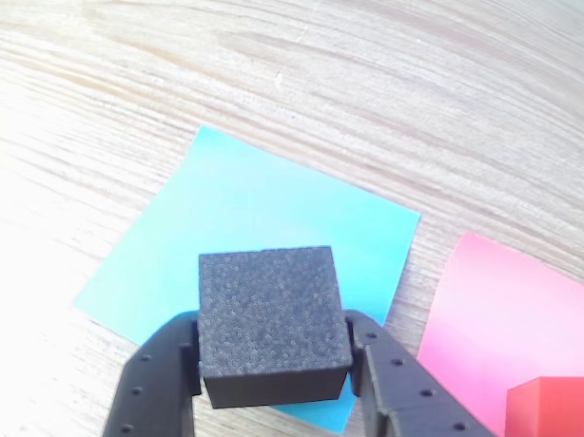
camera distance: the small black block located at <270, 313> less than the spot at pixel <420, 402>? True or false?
false
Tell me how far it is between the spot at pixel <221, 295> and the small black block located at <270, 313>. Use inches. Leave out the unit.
0.7
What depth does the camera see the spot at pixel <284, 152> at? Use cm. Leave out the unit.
19.8
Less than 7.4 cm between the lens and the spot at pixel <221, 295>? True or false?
false
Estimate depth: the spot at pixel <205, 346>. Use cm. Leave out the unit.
10.5
